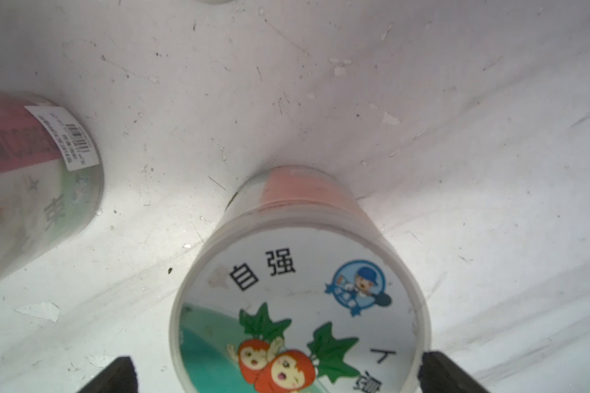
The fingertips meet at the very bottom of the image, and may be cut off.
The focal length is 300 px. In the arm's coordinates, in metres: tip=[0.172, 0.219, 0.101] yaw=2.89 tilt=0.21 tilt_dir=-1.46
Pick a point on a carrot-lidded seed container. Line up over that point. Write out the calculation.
Carrot-lidded seed container: at (300, 323)
Spot straight below the gripper: (277, 370)
Offset right in the image ≈ 0.006 m
Offset up in the image ≈ 0.016 m
Image right, in the arm's axes = (cos(yaw), sin(yaw)) = (cos(2.89), sin(2.89)) = (-0.969, 0.249)
Image up, in the arm's axes = (-sin(yaw), cos(yaw)) = (-0.249, -0.969)
Move = offset right * image right + offset up * image up = 0.006 * (-0.969, 0.249) + 0.016 * (-0.249, -0.969) = (-0.010, -0.014) m
New position = tip + move = (0.172, 0.219) + (-0.010, -0.014) = (0.162, 0.205) m
Length of the move = sqrt((-0.010)^2 + (-0.014)^2) = 0.017 m
Lined up already (within 0.02 m)? 0.017 < 0.02, so yes
